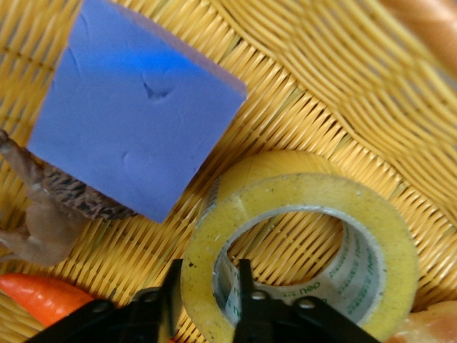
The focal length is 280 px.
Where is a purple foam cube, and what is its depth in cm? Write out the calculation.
Pixel: (132, 106)
Edge pixels: (53, 76), (197, 171)
Size in the image = sqrt((197 - 53)^2 + (171 - 76)^2) = 173 px
Physical size: about 5.8 cm
Depth = focal length * physical size / size in the image = 280 * 5.8 / 173 = 9.4 cm
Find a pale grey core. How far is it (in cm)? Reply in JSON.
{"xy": [308, 236], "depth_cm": 17.2}
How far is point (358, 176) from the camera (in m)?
0.161
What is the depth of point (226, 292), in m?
0.148
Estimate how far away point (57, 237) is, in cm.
14.7
